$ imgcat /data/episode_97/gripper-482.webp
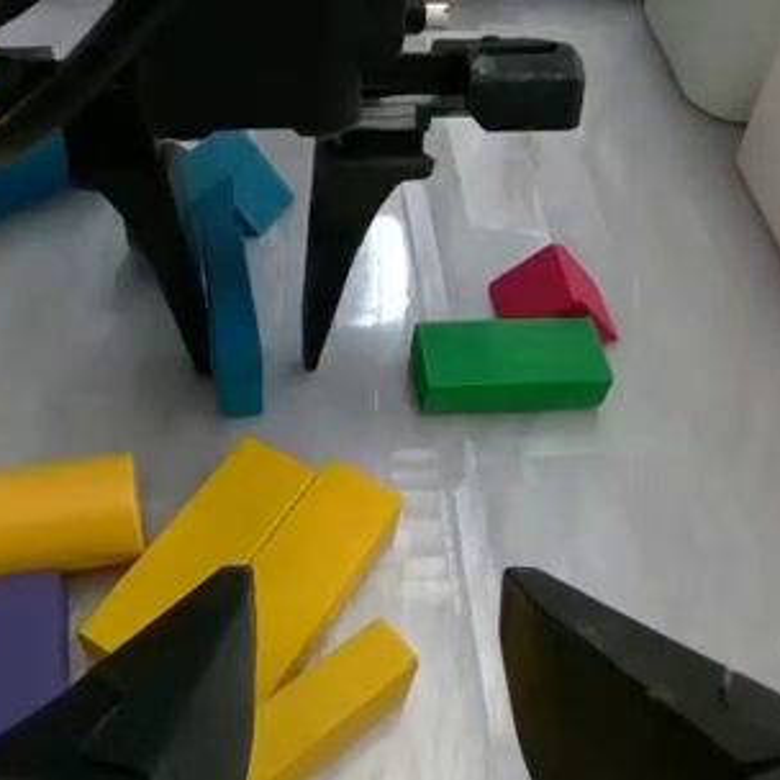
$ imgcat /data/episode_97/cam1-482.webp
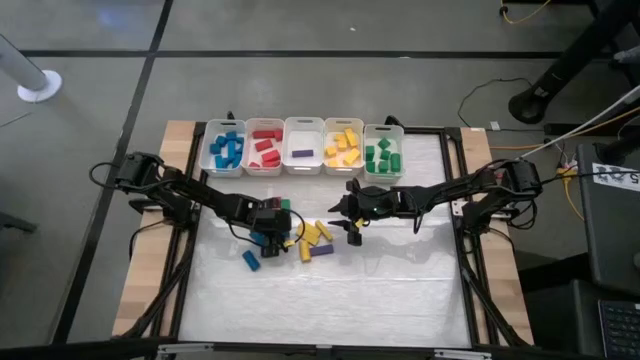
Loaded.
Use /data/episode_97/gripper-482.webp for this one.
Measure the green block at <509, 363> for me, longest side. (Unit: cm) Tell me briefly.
Maybe 6.4 centimetres.
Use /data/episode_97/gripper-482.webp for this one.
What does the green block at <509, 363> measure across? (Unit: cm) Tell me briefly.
3.2 centimetres
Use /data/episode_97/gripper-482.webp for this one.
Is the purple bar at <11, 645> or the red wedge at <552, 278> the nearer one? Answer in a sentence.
The purple bar is in front.
